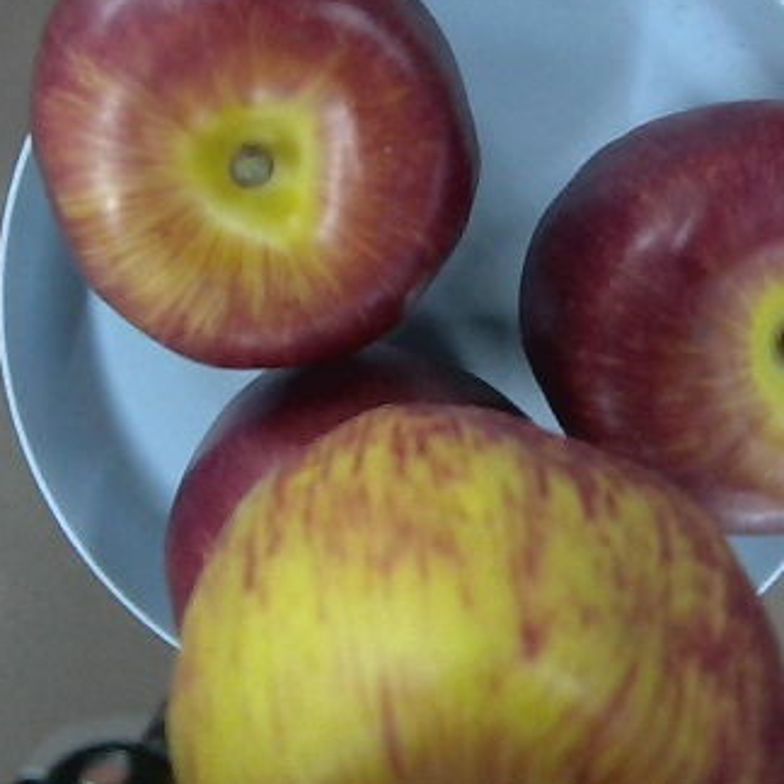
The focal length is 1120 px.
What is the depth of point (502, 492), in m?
0.11
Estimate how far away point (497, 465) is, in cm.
11.3
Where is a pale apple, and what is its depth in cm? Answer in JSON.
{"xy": [460, 613], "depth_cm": 10.0}
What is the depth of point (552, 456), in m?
0.12
